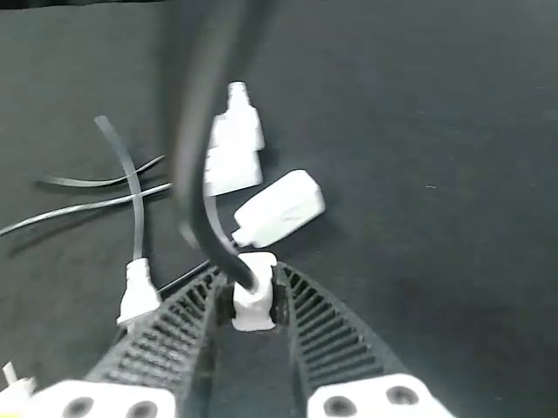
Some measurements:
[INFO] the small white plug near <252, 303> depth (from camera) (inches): 4.6
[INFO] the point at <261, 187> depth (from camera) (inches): 10.4
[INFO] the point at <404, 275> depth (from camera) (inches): 8.7
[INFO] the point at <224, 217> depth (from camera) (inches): 10.1
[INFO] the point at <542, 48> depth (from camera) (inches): 11.1
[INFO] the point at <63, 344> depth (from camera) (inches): 9.3
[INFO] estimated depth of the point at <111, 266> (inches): 10.0
